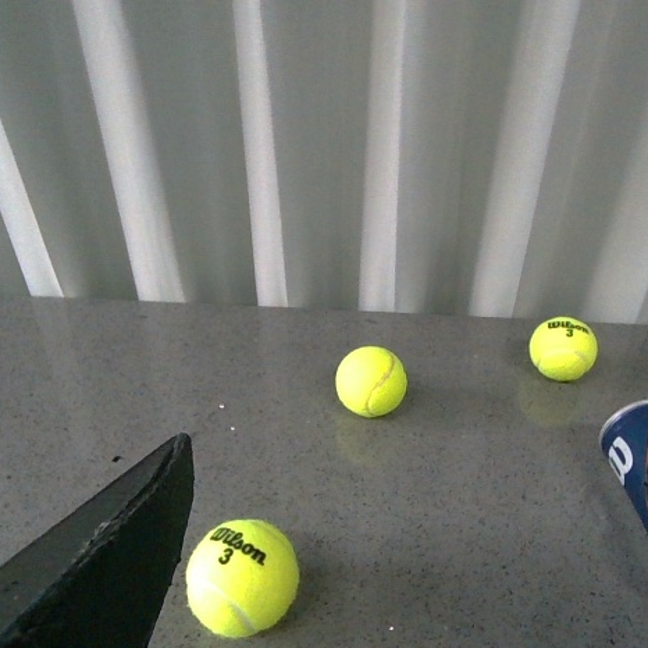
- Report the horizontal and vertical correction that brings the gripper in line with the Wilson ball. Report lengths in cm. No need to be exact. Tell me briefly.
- I'd say 8 centimetres to the left and 20 centimetres down.
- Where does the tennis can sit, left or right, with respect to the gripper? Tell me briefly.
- I'd say right.
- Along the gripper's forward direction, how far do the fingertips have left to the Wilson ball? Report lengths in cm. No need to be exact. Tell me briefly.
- 13 centimetres along the approach axis.
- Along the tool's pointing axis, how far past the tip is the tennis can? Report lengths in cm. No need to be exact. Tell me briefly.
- Roughly 22 centimetres ahead of the tips.
